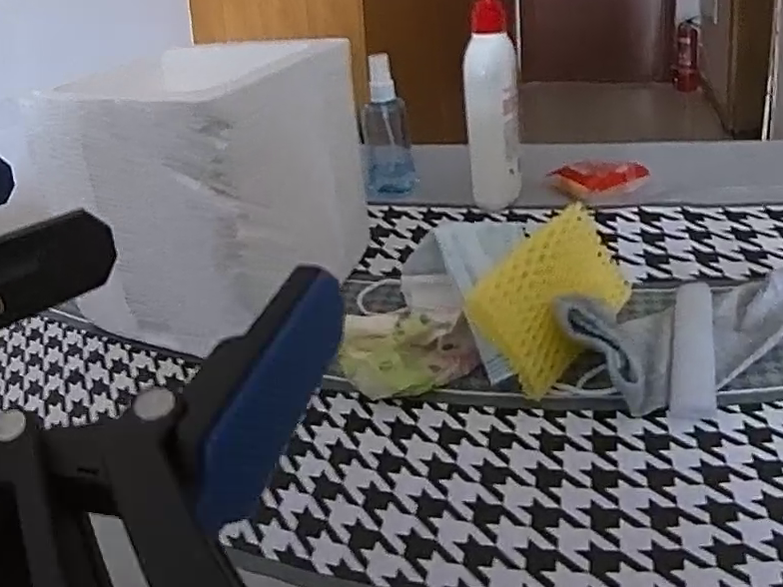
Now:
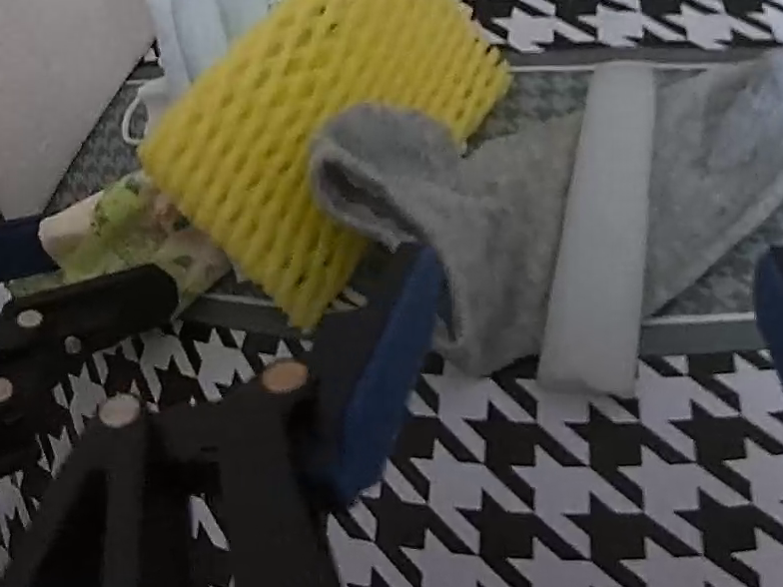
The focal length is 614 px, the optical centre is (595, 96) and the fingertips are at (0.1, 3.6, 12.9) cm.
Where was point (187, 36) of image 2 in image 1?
[465, 253]
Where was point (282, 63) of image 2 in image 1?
[532, 269]
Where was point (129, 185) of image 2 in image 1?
[421, 318]
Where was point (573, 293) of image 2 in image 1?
[682, 379]
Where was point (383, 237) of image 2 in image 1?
[597, 346]
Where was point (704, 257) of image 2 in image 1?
[742, 365]
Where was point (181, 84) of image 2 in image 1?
[462, 277]
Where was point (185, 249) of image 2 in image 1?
[437, 361]
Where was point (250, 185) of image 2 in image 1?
[521, 323]
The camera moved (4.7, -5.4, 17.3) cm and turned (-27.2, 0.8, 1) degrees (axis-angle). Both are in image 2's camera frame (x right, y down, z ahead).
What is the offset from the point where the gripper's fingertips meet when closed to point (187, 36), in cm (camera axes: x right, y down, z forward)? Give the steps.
Match in image 1: (465, 253)
Lens distortion: too large to triangulate
Estimated depth ≈ 14.4 cm
Right of the camera ≈ -11.5 cm
Down from the camera ≈ -1.7 cm
Offset = (right, down, depth) - fingertips = (-11.5, -1.7, 14.4) - (0.1, 3.6, 12.9) = (-11.6, -5.3, 1.5) cm
If I closed now, would that point be between the fingertips? no
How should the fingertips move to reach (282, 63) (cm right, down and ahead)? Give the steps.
Match in image 1: (532, 269)
Lens distortion: too large to triangulate
Estimated depth ≈ 14.3 cm
Right of the camera ≈ -8.1 cm
Down from the camera ≈ -0.9 cm
Offset = (right, down, depth) - fingertips = (-8.1, -0.9, 14.3) - (0.1, 3.6, 12.9) = (-8.2, -4.5, 1.4) cm
If I closed now, would that point be between the fingertips? no
